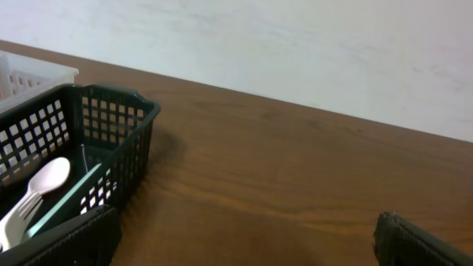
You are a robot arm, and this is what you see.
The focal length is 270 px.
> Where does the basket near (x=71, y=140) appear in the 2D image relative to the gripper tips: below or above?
above
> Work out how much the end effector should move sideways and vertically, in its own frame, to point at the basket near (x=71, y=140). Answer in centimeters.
left by 22.5 cm, down by 8.5 cm
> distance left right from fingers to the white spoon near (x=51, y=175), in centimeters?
left by 21.5 cm
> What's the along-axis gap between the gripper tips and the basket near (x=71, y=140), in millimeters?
about 238 mm
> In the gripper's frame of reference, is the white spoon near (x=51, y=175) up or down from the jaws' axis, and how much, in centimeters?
down by 9.9 cm
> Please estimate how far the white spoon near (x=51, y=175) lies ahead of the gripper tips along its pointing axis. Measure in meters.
about 0.178 m
